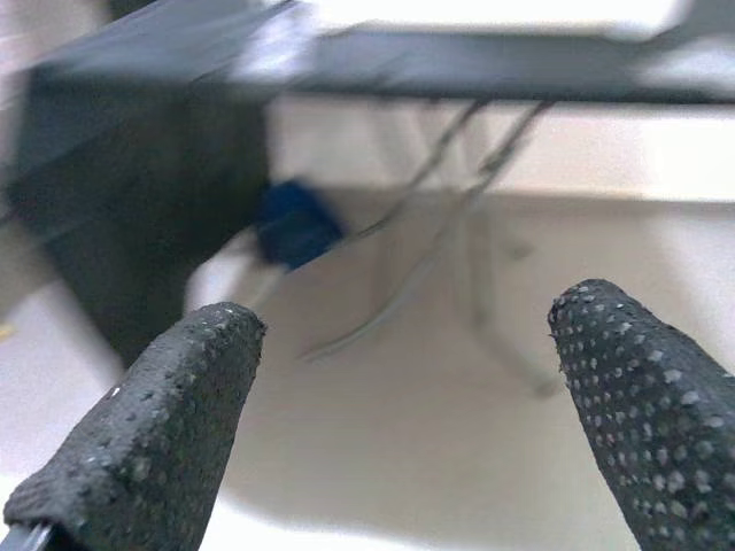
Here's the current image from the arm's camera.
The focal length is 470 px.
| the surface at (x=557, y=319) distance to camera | 10 cm |
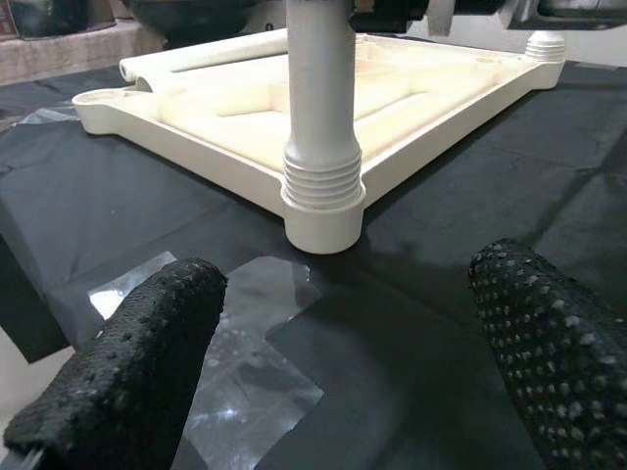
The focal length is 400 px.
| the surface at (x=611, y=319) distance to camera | 6 cm |
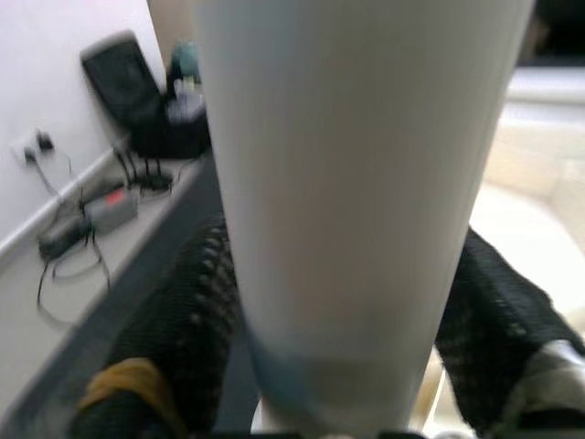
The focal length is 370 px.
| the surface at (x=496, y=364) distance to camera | 6 cm |
